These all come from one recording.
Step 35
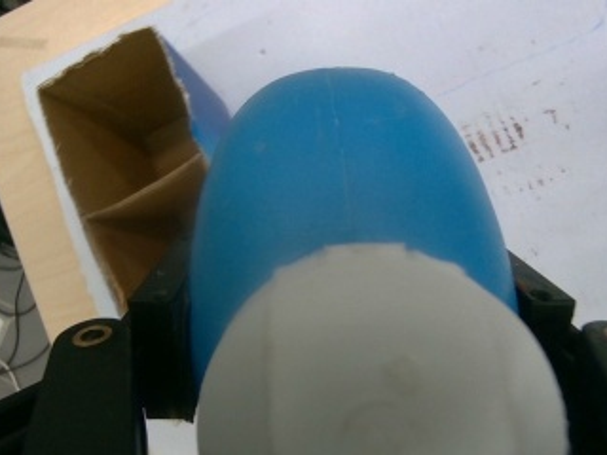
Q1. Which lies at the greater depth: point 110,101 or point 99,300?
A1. point 99,300

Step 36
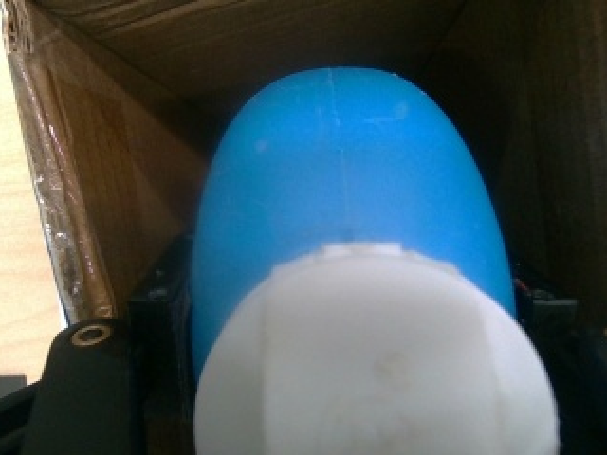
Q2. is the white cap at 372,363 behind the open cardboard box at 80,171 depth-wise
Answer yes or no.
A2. no

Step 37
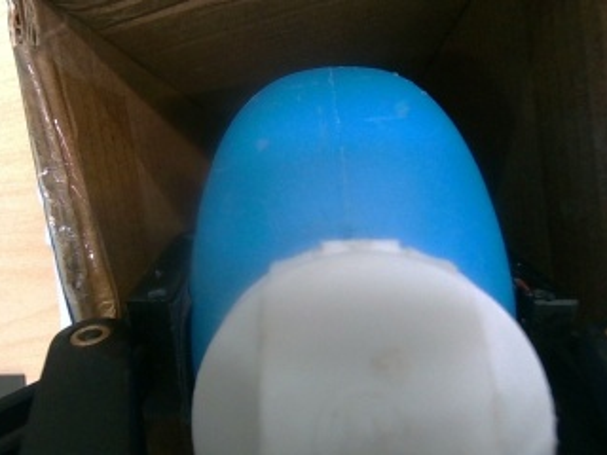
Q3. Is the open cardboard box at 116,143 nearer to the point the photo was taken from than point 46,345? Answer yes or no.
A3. yes

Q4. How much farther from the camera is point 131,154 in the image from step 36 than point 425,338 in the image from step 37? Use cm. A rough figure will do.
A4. 4 centimeters

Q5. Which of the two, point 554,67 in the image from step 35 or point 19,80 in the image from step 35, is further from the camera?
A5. point 19,80 in the image from step 35

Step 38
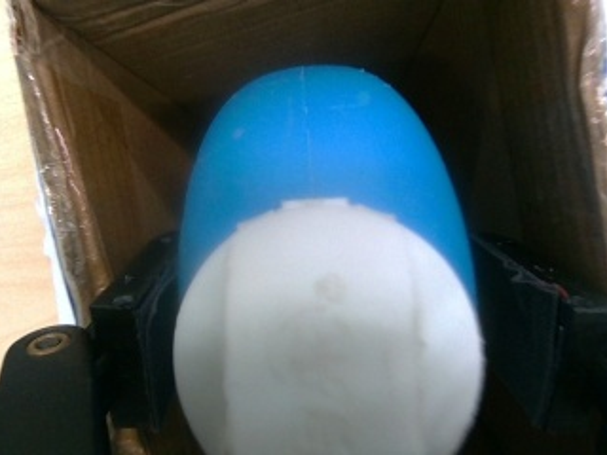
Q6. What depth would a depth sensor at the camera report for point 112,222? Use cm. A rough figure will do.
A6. 8 centimeters

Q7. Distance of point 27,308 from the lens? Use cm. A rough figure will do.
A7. 27 centimeters

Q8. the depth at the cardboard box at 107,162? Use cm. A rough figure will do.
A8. 9 centimeters

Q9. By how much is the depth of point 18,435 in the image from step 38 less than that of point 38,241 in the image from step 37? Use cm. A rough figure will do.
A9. 22 centimeters

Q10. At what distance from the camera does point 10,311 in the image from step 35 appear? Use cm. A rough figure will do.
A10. 121 centimeters

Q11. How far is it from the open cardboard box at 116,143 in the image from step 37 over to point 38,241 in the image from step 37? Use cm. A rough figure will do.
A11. 22 centimeters

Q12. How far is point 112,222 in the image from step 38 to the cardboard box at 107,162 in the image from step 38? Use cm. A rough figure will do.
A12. 2 centimeters

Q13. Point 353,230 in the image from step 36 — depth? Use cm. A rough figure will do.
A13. 7 centimeters

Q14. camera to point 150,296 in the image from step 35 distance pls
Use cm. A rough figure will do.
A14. 8 centimeters

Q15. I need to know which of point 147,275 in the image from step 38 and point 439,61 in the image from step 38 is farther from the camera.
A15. point 439,61 in the image from step 38

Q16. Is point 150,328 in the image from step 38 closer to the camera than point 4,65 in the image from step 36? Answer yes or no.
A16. yes

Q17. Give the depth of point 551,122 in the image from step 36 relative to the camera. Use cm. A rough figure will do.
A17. 9 centimeters

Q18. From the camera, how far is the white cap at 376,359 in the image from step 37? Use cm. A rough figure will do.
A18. 6 centimeters

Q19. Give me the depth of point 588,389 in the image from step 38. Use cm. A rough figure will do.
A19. 7 centimeters

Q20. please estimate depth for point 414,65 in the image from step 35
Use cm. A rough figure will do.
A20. 41 centimeters

